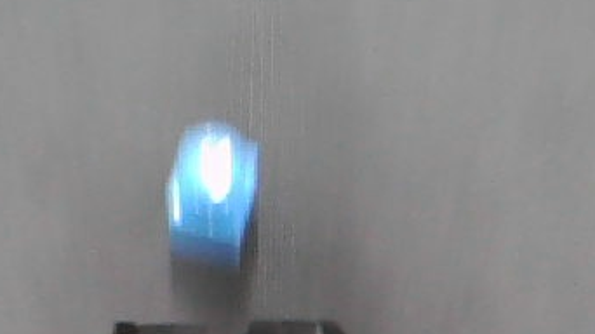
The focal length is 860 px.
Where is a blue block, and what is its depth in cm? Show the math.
Location: (213, 202)
Edges: (167, 189), (254, 203)
Apparent size = √((254 − 167)² + (203 − 189)²) = 88 px
True size ≈ 3.4 cm
Depth = focal length × true size / apparent size = 860 × 3.4 / 88 = 33.2 cm
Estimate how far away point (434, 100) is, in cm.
39.8
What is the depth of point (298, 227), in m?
0.367
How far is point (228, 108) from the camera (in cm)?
39.2
